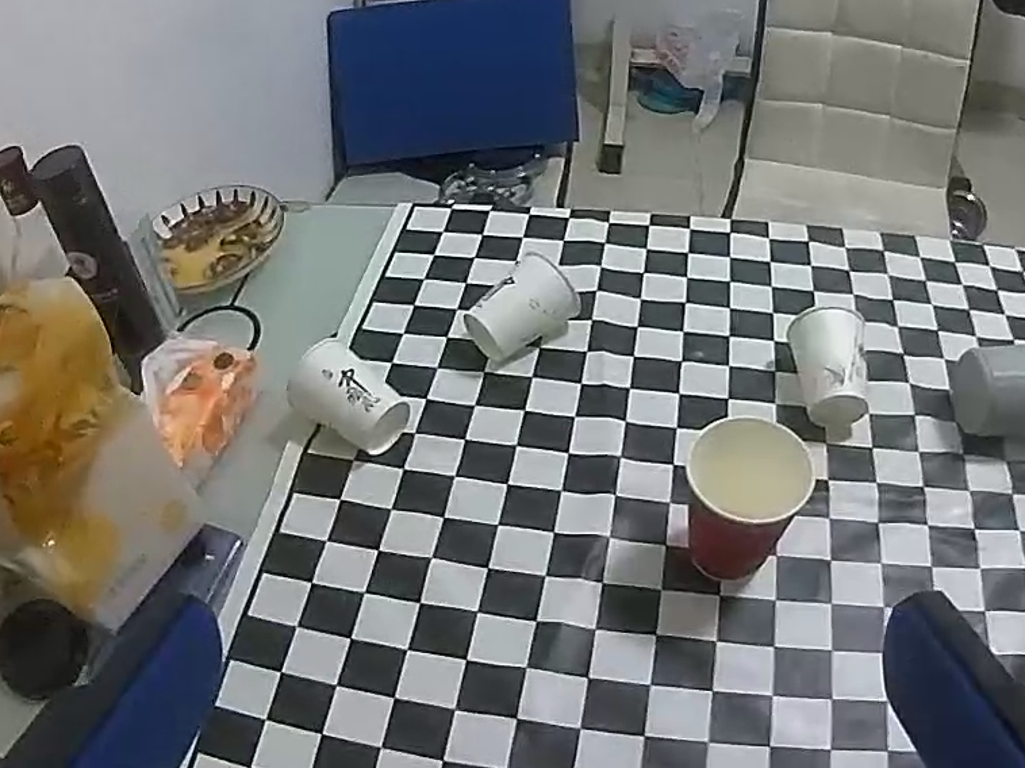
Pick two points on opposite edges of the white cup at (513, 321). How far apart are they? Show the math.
Actual size: about 10.4 cm
Edge pixels: (483, 352), (563, 273)
Apparent size = sqrt((563 - 483)^2 + (352 - 273)^2) = 112 px
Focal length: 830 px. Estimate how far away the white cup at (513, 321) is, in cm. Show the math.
Depth = focal length * actual size / apparent size = 830 * 10.4 / 112 = 77.1 cm
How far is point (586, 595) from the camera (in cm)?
61.5
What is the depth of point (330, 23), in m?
1.408
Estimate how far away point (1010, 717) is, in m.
0.081
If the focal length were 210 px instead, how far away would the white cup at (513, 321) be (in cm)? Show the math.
Depth = focal length * actual size / apparent size = 210 * 10.4 / 112 = 19.5 cm
